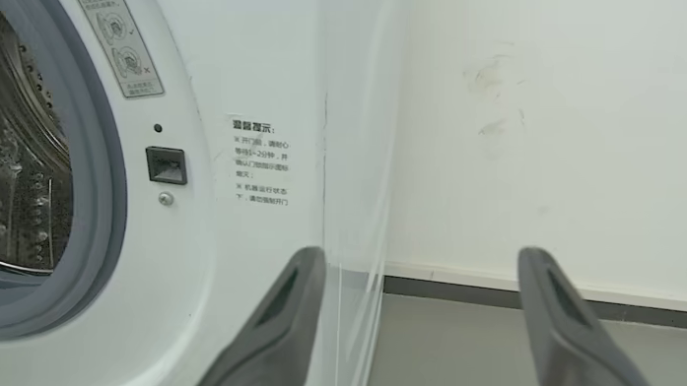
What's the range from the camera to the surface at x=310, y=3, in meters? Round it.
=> The surface at x=310, y=3 sits about 0.24 m away.
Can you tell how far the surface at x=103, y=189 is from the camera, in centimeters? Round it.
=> I'd estimate 33 cm.
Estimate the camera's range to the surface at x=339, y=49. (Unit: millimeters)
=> Approximately 282 mm.
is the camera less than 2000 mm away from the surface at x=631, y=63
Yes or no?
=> Yes.
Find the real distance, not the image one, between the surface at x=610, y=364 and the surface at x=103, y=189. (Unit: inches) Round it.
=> About 13 in.
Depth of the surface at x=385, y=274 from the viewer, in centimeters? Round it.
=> I'd say 99 cm.
